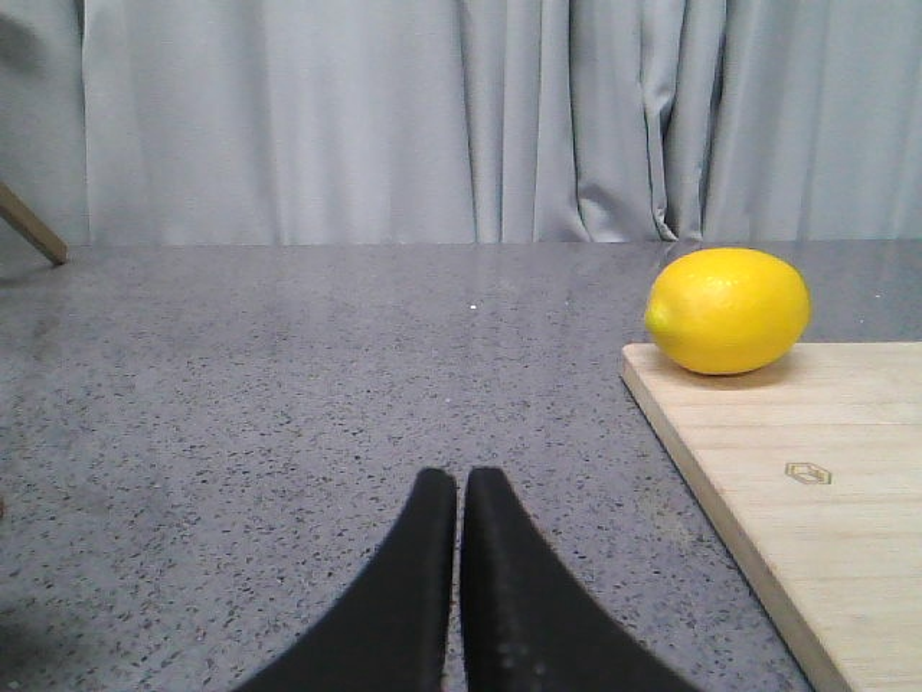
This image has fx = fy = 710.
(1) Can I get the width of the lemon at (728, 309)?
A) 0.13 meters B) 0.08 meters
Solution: B
